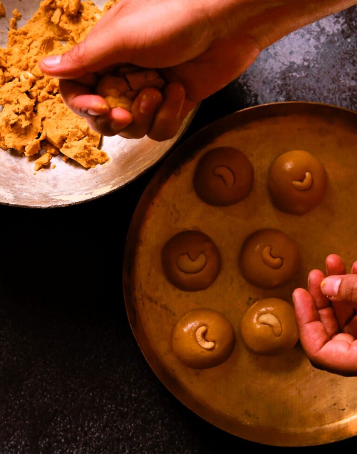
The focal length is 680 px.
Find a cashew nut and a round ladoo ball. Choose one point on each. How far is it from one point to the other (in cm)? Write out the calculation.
Cashew nut: at (190, 263), depth ~ 50.9 cm
Round ladoo ball: at (297, 182), depth ~ 50.7 cm
Difference in the image plane ~ 10.0 cm
Depth difference = 50.9 - 50.7 = 0.2 cm
Straight-line distance = sqrt(difference in the image plane**2 + depth difference**2) = sqrt(10.0**2 + 0.2**2) = 10.0 cm
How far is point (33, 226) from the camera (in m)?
0.548
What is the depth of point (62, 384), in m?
0.540
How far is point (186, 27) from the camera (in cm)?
43.6
